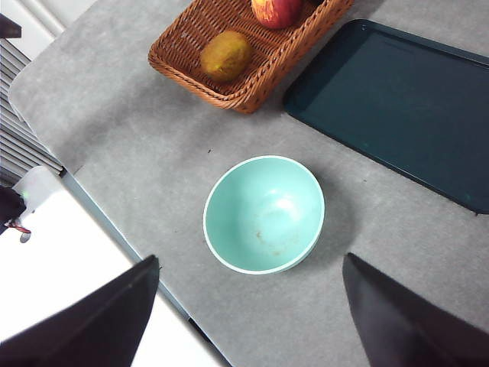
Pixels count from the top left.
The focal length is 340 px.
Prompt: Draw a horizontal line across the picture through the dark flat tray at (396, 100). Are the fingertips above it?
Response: No.

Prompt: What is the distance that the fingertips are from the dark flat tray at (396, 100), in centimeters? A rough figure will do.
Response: The separation between the fingertips and the dark flat tray at (396, 100) measures 33 cm.

